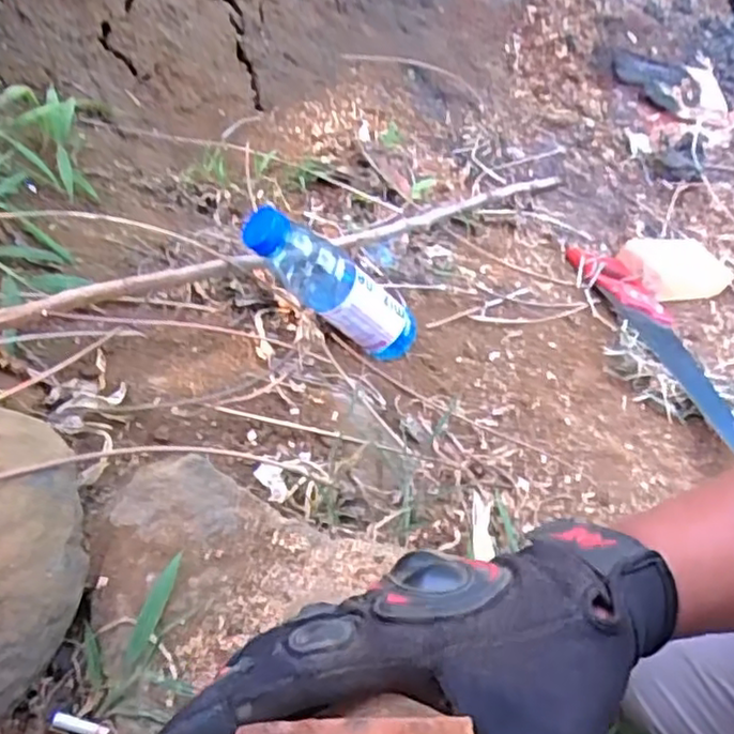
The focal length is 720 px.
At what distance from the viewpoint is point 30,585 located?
1.261ft

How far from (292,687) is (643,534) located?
165mm

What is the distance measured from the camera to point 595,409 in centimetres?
83.3

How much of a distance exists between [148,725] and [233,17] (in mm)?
902

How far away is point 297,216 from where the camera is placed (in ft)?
2.876

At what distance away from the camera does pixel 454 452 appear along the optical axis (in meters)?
0.711

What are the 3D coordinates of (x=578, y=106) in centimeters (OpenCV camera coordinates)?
(37.6, -46.4, 127.3)

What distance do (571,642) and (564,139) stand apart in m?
1.121

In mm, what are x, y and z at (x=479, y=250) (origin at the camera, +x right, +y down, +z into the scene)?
(152, -156, 962)

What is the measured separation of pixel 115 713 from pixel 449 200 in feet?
2.569

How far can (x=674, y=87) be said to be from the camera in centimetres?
130.8

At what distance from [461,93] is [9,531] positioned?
3.461 feet

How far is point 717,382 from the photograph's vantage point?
36.29 inches

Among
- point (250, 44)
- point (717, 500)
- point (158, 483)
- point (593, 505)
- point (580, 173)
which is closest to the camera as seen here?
point (717, 500)

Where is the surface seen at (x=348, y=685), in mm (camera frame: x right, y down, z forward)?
(-7, 111, 249)

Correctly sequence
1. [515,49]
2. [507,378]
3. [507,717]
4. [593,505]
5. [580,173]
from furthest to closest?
[515,49]
[580,173]
[507,378]
[593,505]
[507,717]

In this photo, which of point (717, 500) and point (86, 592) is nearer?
point (717, 500)

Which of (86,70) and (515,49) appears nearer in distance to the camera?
(86,70)

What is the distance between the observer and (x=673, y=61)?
1.358 meters

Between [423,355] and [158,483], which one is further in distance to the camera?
[423,355]

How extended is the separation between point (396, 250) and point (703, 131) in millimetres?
709

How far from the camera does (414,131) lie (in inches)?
42.63

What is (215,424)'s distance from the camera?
59.2 centimetres
